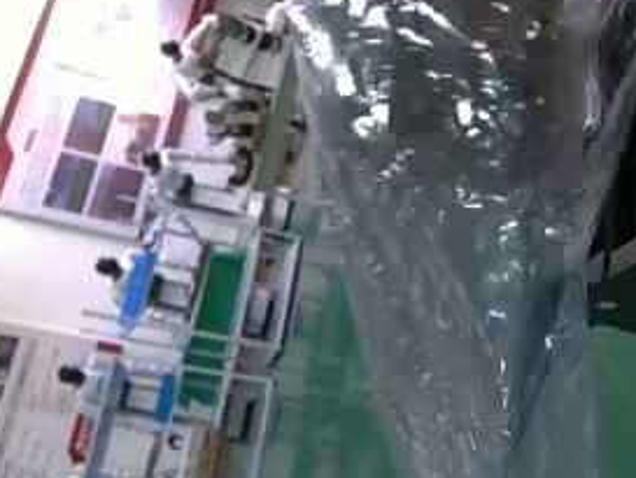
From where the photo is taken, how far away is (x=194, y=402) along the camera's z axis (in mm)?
6568

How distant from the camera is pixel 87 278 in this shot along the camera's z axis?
7579 millimetres

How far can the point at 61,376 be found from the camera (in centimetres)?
700.2

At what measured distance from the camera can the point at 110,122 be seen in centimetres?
792.0

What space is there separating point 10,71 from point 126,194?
141.6 centimetres

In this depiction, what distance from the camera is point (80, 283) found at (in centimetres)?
756.0

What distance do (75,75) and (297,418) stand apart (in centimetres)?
374.2

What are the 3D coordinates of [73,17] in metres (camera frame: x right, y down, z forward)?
(-2.050, -1.894, 8.083)

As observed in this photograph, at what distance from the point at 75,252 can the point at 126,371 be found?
1345 mm

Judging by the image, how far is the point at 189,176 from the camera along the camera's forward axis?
6820mm

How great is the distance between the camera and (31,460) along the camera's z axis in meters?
7.12

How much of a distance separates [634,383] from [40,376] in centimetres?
597.6

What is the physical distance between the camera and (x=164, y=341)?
22.226 ft

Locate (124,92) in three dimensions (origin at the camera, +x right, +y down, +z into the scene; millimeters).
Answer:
(-1598, -1247, 7986)
